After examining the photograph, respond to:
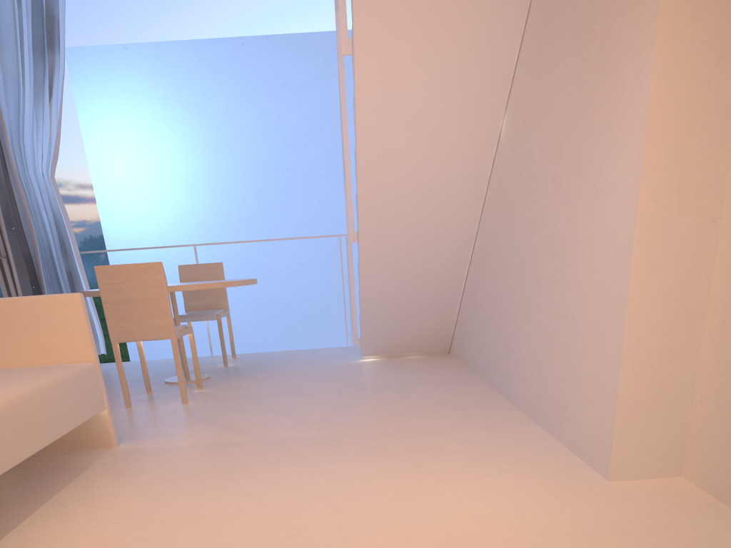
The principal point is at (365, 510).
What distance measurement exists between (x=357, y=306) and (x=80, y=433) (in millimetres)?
7699

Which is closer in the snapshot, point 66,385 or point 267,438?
point 66,385

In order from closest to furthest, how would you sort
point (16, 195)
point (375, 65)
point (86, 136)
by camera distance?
point (375, 65), point (16, 195), point (86, 136)

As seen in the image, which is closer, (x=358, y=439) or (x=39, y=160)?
(x=358, y=439)

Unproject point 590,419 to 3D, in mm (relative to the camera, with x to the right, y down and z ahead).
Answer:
(406, -164, 1060)

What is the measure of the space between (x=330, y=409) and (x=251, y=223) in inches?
297

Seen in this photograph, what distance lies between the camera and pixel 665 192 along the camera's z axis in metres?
0.84

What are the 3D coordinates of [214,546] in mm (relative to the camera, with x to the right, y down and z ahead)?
(-223, 53, 866)

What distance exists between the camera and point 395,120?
4.68ft

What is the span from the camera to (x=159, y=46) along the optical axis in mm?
7263

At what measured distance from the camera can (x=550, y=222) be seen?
1.19m

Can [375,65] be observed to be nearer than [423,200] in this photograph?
Yes

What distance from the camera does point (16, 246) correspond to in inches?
93.5

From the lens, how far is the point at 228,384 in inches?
82.1

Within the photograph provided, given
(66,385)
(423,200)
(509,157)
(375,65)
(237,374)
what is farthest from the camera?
(237,374)

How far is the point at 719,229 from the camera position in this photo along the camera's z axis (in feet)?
2.81

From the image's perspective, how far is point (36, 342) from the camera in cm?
130

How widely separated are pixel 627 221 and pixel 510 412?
63cm

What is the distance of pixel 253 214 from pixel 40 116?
623 centimetres

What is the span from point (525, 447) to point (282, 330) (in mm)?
7982

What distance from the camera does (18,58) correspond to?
2.26 metres

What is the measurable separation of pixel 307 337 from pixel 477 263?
7.17 meters

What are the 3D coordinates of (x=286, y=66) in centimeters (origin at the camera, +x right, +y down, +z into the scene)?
(-99, -559, 739)
